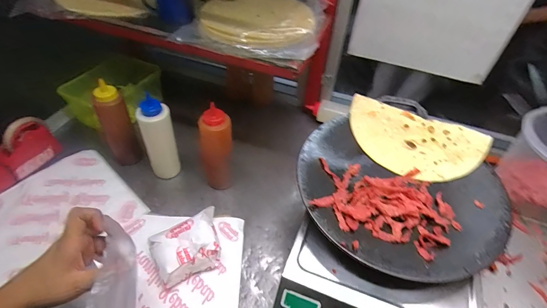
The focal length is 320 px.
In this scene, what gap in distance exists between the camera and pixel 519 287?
0.549 metres

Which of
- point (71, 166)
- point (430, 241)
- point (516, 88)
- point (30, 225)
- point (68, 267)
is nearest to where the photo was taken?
point (68, 267)

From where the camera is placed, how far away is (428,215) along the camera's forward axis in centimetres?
49.6

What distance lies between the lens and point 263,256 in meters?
0.605

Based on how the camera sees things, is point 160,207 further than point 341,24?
No

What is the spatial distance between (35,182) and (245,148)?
0.463 metres

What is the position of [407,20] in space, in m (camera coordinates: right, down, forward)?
(0.289, -0.288, 0.689)

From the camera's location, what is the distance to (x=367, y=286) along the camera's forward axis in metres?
0.461

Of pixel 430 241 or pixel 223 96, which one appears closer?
pixel 430 241

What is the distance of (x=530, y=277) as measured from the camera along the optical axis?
566mm

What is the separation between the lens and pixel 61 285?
15.34 inches

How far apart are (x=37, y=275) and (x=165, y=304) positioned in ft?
0.672

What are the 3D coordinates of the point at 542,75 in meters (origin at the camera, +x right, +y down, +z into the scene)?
(1.221, -0.356, 1.446)

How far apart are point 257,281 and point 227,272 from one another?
5.6 cm

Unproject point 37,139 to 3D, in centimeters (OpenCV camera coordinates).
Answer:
(-52.0, -3.1, 70.3)

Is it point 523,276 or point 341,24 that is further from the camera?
point 341,24

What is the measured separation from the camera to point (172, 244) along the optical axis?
1.864 ft

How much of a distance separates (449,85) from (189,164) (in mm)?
1482

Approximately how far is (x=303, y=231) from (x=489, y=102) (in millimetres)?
1559

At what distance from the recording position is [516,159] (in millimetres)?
706

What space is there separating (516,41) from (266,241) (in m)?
1.538

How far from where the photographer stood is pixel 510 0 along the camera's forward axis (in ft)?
1.953

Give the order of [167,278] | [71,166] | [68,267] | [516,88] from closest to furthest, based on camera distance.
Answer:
1. [68,267]
2. [167,278]
3. [71,166]
4. [516,88]
